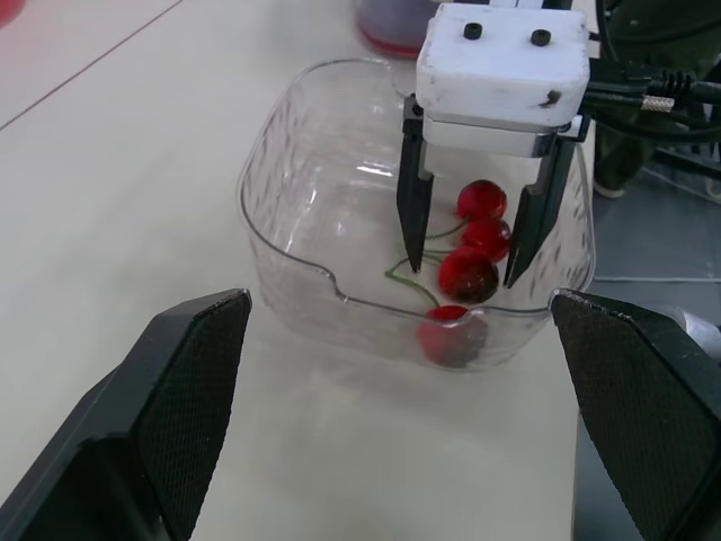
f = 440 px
1. Quick one: depth of point (482, 81)?
0.122 m
2. Depth reading at point (363, 387)?
0.219 m
3. Where along the depth axis is point (456, 300), counting from the camera?
0.242 m
4. From where the camera is, is point (665, 524) the more distant one compared to point (457, 100)? Reply YES or NO.
NO
